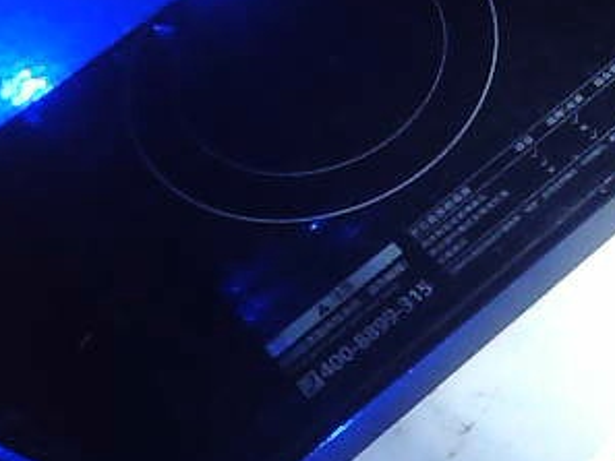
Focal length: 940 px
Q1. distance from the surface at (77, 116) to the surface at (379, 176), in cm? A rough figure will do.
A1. 14 cm

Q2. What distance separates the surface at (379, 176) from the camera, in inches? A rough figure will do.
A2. 14 in

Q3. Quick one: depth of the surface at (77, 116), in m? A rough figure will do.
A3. 0.42 m

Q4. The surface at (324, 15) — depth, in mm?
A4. 414 mm

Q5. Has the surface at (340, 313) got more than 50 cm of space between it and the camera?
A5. no

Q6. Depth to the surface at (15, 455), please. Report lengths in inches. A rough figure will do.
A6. 9 in

